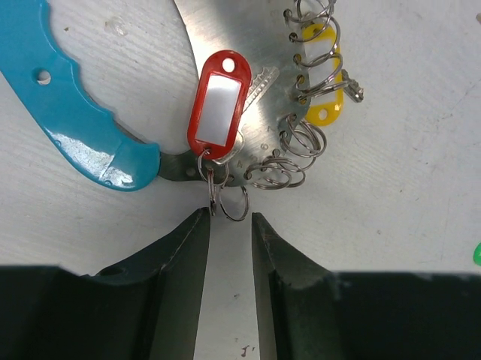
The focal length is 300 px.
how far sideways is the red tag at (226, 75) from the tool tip left 0.1 centimetres
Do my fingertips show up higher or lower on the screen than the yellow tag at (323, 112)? lower
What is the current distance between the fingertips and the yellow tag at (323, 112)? 7.3 centimetres
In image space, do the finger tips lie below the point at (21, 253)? no
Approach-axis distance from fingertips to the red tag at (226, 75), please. 3.9 centimetres
